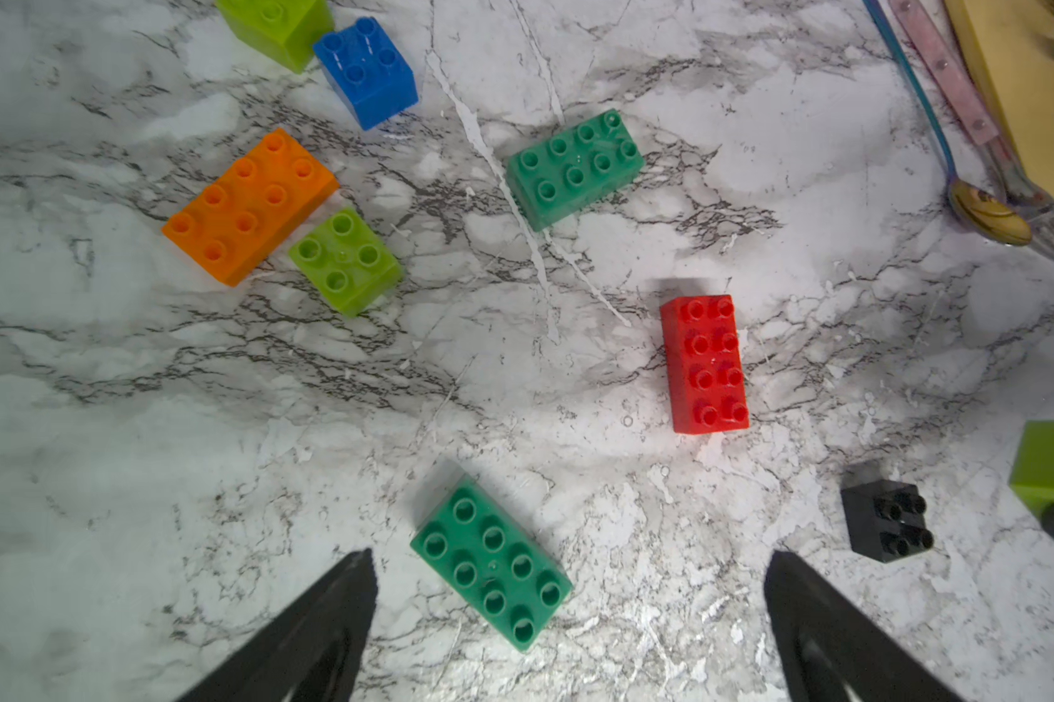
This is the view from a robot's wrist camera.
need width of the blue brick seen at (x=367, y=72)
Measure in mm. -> That'd be about 32 millimeters.
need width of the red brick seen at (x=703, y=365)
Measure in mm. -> That'd be about 35 millimeters.
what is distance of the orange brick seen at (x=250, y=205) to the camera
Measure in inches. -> Looks like 7.0 inches.
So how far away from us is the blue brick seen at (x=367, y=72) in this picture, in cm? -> Depth: 18.4 centimeters.
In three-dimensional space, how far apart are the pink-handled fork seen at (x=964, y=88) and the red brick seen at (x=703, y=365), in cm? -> Around 27.3 centimeters, point to point.
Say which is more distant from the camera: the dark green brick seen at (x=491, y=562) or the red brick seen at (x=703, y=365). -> I'd go with the red brick.
